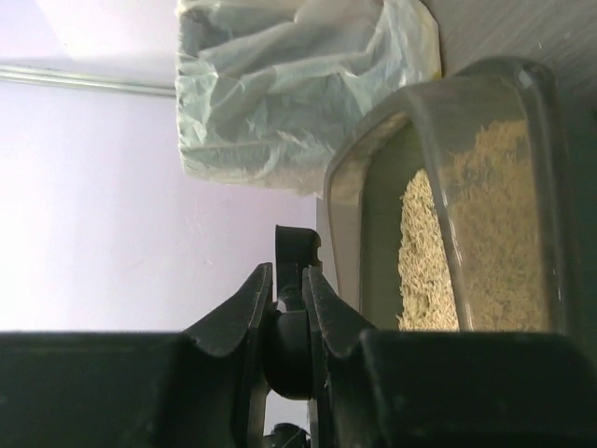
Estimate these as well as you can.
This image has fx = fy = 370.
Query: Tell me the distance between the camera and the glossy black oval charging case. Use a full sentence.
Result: I can't find the glossy black oval charging case in this picture.
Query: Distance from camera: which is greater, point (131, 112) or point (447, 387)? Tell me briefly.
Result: Point (131, 112), it's more distant.
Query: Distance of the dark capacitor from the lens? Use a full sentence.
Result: I don't see the dark capacitor anywhere in the frame.
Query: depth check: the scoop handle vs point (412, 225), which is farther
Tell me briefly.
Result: Probably point (412, 225).
